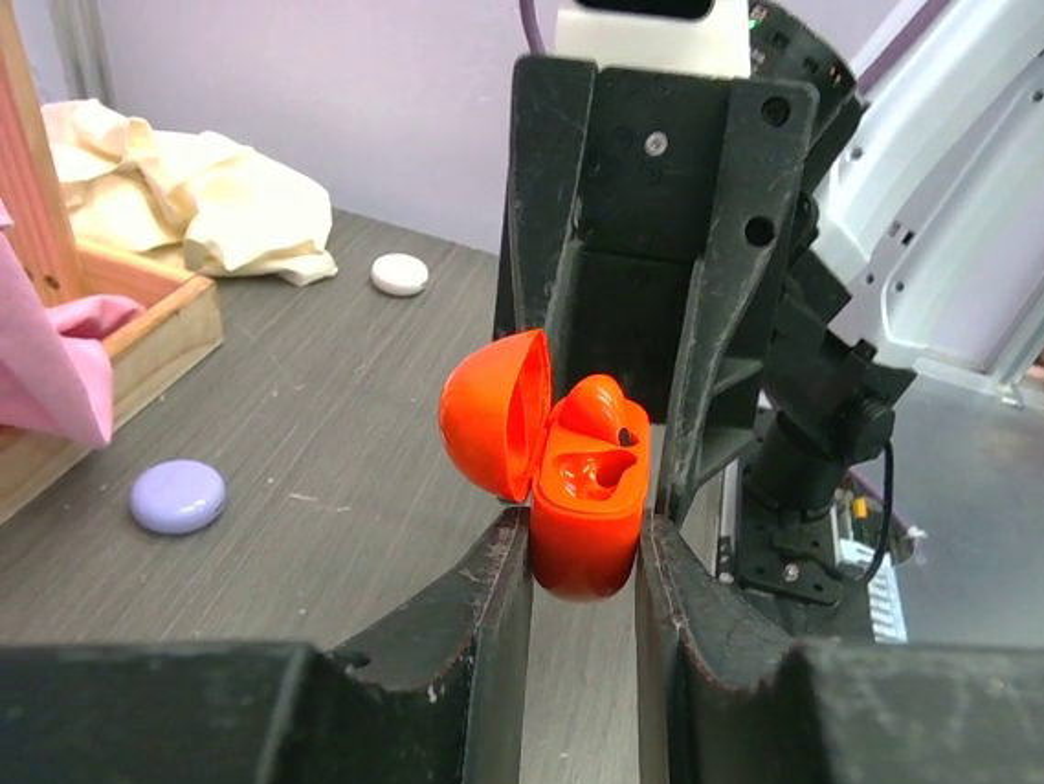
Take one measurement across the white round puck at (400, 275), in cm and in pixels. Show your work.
Actual size ≈ 4.9 cm
Edges: (371, 275), (428, 275)
Size in the image = 428 - 371 = 57 px
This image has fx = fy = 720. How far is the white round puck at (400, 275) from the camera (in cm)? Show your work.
Distance = focal length · actual size / size in the image = 720 · 4.9 / 57 = 61.9 cm
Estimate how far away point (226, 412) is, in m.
0.49
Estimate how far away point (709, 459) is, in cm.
19.2
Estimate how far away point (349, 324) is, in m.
0.59
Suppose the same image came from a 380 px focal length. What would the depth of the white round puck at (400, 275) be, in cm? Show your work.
Distance = focal length · actual size / size in the image = 380 · 4.9 / 57 = 32.7 cm
